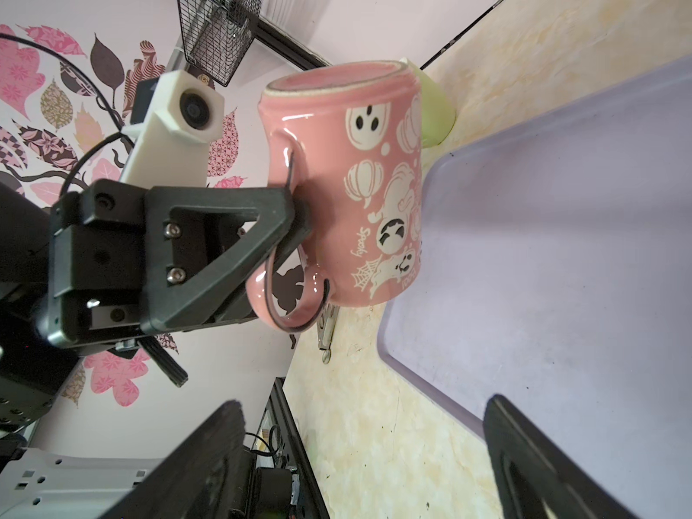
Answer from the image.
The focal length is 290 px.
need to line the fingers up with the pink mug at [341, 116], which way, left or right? left
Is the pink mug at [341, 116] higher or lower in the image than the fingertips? higher
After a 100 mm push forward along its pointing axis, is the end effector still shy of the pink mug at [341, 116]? no
